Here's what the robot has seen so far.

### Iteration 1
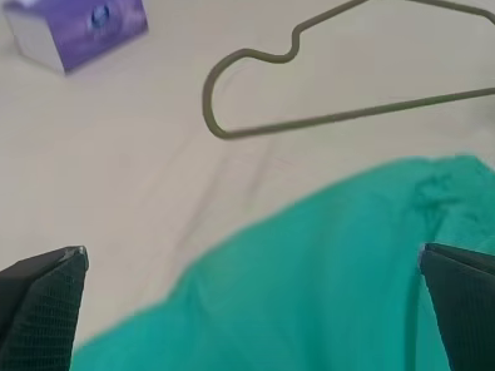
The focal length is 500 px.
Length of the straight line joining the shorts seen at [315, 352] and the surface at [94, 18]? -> 43.4 centimetres

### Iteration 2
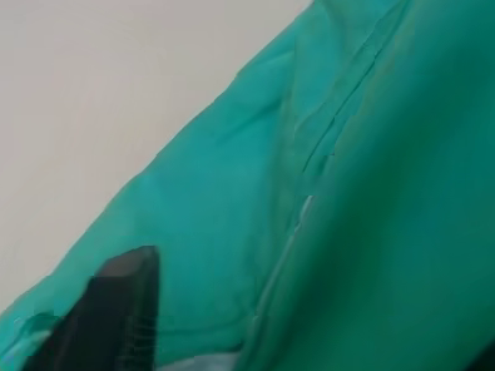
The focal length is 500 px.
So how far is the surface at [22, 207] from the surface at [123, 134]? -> 5.0 centimetres
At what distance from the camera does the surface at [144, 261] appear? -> 8.5 centimetres
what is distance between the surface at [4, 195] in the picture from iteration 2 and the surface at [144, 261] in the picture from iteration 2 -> 14.0 centimetres

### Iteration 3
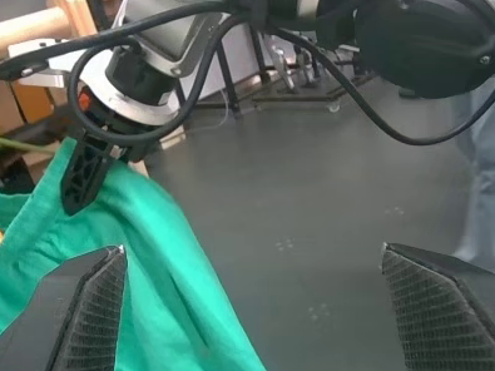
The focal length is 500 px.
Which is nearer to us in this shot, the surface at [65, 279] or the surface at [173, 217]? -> the surface at [65, 279]
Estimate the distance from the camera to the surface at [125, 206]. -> 35.3 centimetres
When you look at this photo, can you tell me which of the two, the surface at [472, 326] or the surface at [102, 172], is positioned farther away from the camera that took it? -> the surface at [102, 172]
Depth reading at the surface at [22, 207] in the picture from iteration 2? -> 19.1 centimetres
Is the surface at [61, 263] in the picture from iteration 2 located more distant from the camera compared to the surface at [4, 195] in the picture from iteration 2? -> no
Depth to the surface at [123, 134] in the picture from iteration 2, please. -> 19.7 centimetres
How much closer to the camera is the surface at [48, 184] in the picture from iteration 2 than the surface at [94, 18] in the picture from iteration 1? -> 32.8 centimetres
